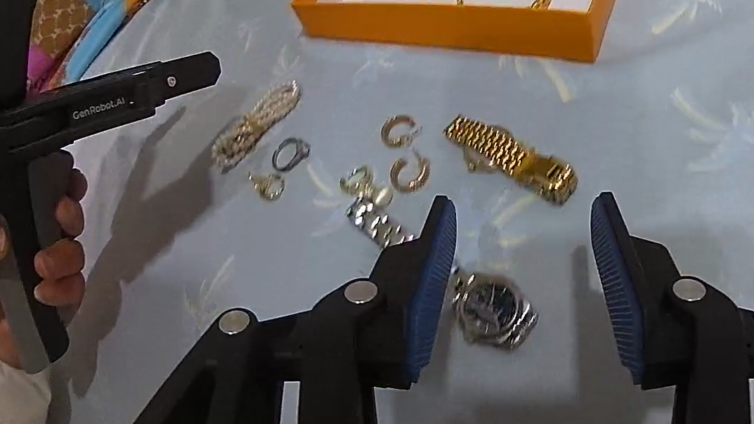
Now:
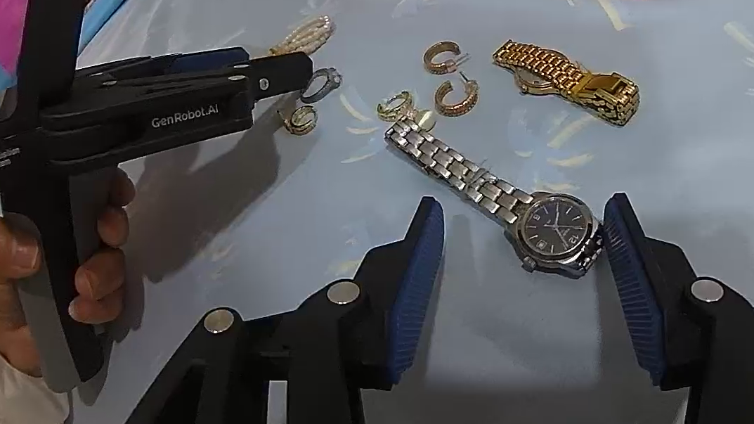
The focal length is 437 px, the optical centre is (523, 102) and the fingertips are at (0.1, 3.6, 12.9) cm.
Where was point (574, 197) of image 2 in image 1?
[510, 278]
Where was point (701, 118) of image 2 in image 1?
[637, 196]
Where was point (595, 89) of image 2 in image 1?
[533, 173]
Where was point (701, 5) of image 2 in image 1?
[649, 71]
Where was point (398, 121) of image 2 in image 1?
[356, 198]
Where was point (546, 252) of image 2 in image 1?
[482, 330]
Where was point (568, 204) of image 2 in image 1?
[502, 286]
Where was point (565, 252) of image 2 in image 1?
[498, 330]
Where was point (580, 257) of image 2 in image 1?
[511, 336]
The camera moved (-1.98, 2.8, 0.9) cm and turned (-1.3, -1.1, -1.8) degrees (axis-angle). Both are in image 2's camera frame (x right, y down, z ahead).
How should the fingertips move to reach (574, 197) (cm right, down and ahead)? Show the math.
Match in image 1: (510, 278)
Lens distortion: too large to triangulate
Depth by eye ≈ 13.2 cm
Right of the camera = (x - centre x) · depth / focal length = (574 - 523) · 13.2 / 437 = 1.5 cm
Down from the camera = (y - centre y) · depth / focal length = (197 - 102) · 13.2 / 437 = 2.9 cm
Offset = (right, down, depth) - fingertips = (1.5, 2.9, 13.2) - (0.1, 3.6, 12.9) = (1.4, -0.7, 0.3) cm
Would the fingertips close on that exact spot? yes
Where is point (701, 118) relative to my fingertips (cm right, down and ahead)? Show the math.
Match in image 1: (637, 196)
Lens distortion: small
With the camera's turn undone = (637, 196) rotated by (1.3, 1.1, 1.8) degrees = (643, 190)
Parallax in y = 190 - 118 = 72 px
Pixels from centre = 190 - 102 = 88 px
Depth = (focal length · move down - pixels from centre · move ahead) / parallax = (437 · 2.8 - 88 · 0.9) / 72 = (1223.6 - 79.2) / 72 = 1144.4 / 72 = 15.9 cm
Right of the camera ≈ 6.9 cm
Down from the camera ≈ 0.6 cm
Offset = (right, down, depth) - fingertips = (6.9, 0.6, 15.9) - (0.1, 3.6, 12.9) = (6.8, -3.0, 3.0) cm
Would the fingertips close on that exact spot? no
